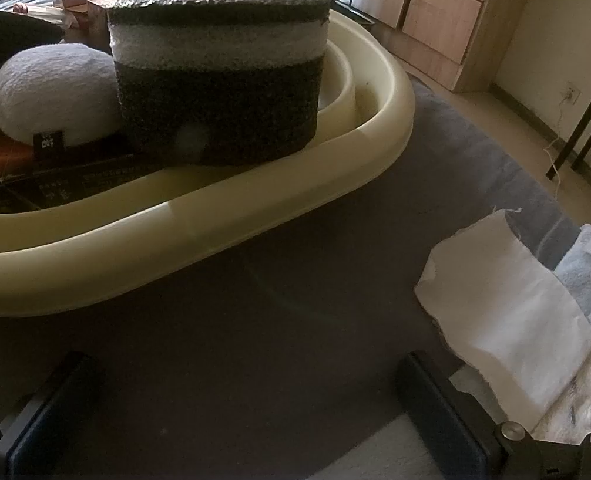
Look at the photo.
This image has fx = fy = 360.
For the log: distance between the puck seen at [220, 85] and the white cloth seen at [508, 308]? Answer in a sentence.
The distance of the puck seen at [220, 85] from the white cloth seen at [508, 308] is about 16.8 cm.
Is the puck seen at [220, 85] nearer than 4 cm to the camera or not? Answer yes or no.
No
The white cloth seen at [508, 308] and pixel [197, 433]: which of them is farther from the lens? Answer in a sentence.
Of the white cloth seen at [508, 308] and pixel [197, 433], the one farther from the camera is the white cloth seen at [508, 308].
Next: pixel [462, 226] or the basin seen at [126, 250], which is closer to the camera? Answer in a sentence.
Between pixel [462, 226] and the basin seen at [126, 250], the one closer to the camera is the basin seen at [126, 250].
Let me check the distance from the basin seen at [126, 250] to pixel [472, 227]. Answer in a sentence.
The actual distance between the basin seen at [126, 250] and pixel [472, 227] is close to 18.5 cm.
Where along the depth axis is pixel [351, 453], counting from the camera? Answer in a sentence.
In camera coordinates, pixel [351, 453] has a depth of 11.2 cm.
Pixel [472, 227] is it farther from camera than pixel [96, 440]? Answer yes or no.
Yes
